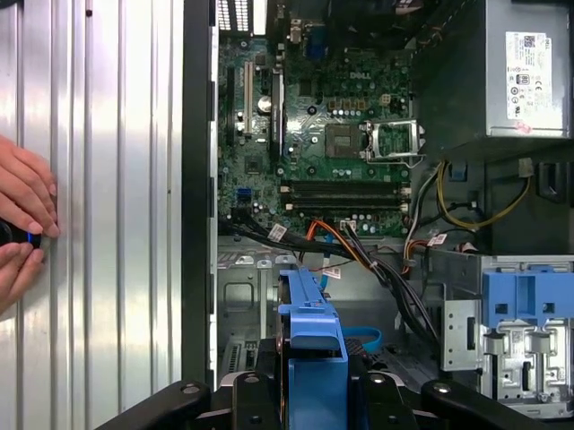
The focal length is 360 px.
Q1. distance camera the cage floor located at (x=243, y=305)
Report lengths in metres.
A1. 0.444 metres

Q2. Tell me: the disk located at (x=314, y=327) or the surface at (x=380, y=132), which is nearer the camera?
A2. the disk located at (x=314, y=327)

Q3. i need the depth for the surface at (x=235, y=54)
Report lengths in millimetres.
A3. 433 millimetres

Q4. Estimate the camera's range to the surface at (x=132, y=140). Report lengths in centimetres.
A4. 44.1 centimetres

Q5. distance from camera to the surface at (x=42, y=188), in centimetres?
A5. 41.3 centimetres

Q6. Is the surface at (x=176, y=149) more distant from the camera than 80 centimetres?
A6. no

